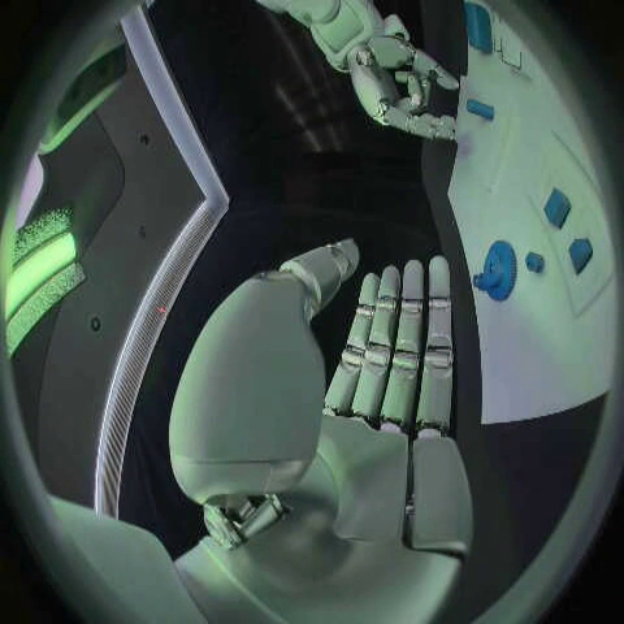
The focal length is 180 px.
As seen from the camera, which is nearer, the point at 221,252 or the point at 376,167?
the point at 376,167

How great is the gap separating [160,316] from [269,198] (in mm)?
1093

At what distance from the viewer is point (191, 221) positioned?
1137 mm

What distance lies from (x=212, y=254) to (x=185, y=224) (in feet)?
1.084

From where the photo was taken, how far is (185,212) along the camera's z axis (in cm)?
110.0

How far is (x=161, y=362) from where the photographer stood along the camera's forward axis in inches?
38.12

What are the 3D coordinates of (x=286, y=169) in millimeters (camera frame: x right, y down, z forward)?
(-186, -771, 1047)

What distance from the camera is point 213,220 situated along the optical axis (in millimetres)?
1276

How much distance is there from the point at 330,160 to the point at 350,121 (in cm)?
23.1

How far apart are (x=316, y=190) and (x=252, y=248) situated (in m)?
0.497

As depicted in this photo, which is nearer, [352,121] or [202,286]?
[352,121]

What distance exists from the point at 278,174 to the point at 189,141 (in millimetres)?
879

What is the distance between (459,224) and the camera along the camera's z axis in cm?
25.7

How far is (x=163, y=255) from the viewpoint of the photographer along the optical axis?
3.327 feet

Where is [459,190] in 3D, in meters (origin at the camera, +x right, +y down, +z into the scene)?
(0.280, -0.186, 0.238)

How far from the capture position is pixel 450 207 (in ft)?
0.971

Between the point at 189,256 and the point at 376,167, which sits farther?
the point at 189,256

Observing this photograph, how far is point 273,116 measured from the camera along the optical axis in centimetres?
79.7

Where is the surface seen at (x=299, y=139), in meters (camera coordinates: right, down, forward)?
(-0.086, -0.823, 0.868)

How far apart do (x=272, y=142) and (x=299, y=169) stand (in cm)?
23.8

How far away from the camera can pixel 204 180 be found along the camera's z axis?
1167mm
